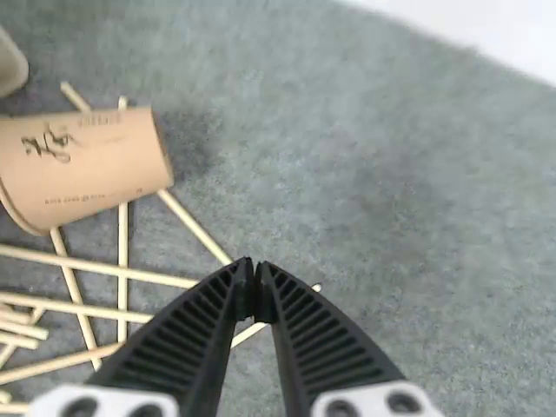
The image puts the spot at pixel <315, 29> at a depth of 333 mm.
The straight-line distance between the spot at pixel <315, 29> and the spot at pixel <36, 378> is 334 mm.
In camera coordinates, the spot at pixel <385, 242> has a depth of 321 mm.
